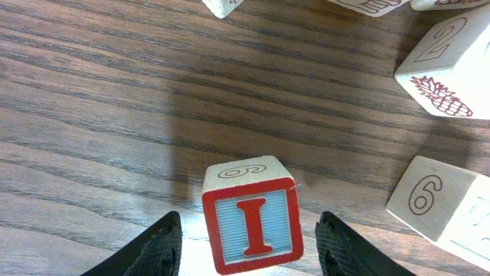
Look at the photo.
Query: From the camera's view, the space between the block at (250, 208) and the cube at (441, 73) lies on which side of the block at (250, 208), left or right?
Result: right
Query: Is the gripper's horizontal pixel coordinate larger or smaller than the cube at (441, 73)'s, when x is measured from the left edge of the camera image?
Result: smaller
